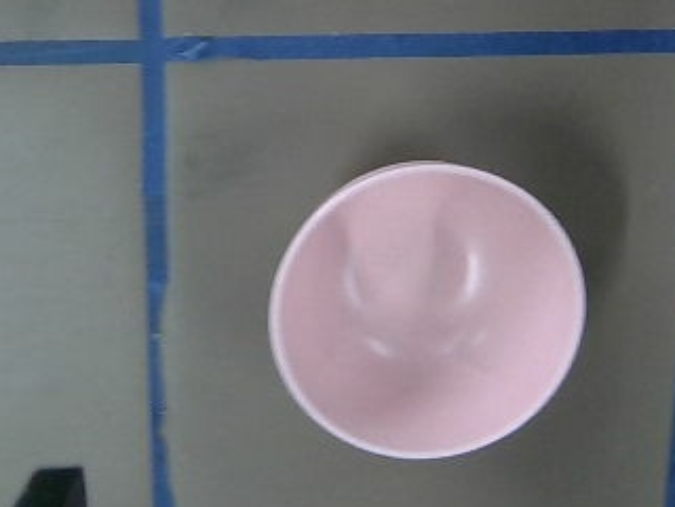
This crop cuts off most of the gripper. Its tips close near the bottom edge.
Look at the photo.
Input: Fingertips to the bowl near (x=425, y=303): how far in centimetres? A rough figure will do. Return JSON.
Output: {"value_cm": 27}
